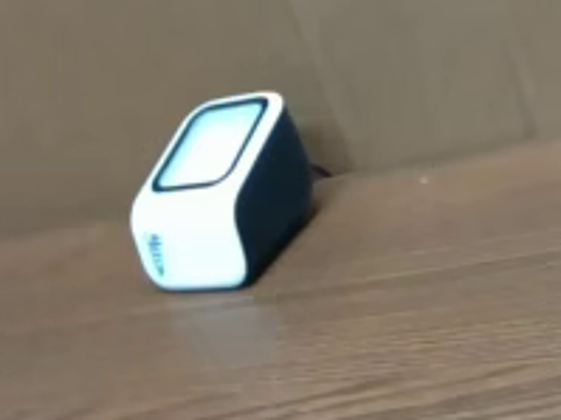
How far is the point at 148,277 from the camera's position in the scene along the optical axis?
27.18 inches

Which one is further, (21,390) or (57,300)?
(57,300)

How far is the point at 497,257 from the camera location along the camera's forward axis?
51.0 centimetres

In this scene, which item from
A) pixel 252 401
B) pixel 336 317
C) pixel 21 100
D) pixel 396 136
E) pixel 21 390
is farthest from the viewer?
pixel 21 100

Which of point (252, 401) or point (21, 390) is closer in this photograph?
point (252, 401)

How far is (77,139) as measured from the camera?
2.739ft

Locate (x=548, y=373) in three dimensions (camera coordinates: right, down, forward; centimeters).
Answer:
(12.1, 7.4, 40.2)

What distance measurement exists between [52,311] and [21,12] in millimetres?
255

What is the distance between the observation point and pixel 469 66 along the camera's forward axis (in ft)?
2.070

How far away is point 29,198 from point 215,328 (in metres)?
0.392

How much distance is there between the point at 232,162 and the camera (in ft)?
1.996

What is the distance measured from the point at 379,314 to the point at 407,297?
1.9 centimetres

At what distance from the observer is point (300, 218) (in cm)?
65.5

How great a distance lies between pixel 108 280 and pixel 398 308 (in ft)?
0.919

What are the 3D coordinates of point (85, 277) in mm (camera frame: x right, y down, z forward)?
(-143, 51, 735)

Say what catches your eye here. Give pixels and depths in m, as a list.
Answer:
- scanner [218,195]: 0.591 m

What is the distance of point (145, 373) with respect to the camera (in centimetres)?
56.0

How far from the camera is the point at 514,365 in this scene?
41.6cm
